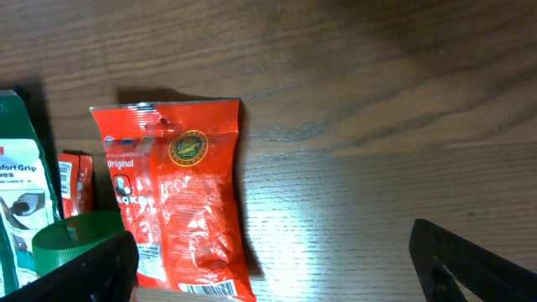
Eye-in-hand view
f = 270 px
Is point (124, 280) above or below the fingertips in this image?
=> In the image, point (124, 280) is below the fingertips.
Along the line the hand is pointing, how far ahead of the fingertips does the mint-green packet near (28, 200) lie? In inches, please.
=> 5.3 inches ahead.
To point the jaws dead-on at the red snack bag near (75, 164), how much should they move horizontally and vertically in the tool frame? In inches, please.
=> The sideways and vertical offset from the gripper's axis to the red snack bag near (75, 164) is 6.7 inches to the left and 1.6 inches down.
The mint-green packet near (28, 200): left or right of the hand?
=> I'm going with left.
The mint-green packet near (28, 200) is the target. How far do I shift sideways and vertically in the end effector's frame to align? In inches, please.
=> Move the gripper 8.7 inches to the left and 3.0 inches down.
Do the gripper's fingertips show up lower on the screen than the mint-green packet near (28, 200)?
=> Yes.
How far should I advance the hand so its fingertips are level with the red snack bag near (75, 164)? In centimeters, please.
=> 14.1 centimeters along the approach axis.
